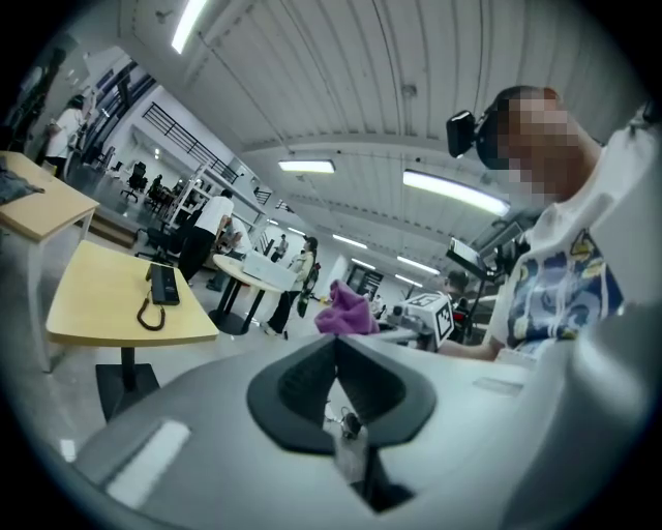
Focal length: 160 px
Let me know the depth of the spot at (308, 139). Measure in metres. Return JSON.
Answer: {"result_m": 1.90}
If I'm looking through this camera, how far away is the spot at (242, 147), in metres? Return JSON.
Answer: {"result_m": 2.73}
What's the spatial distance between the spot at (408, 235) and the spot at (442, 229), in metres? Return JSON.
Answer: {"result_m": 0.88}
Estimate the distance from the camera to the spot at (234, 319). Measure in metres. Return JSON.
Answer: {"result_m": 1.86}
Taking depth into account, what's the distance between the spot at (308, 139) and the spot at (242, 147), in metres? Return JSON.
Answer: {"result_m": 1.99}
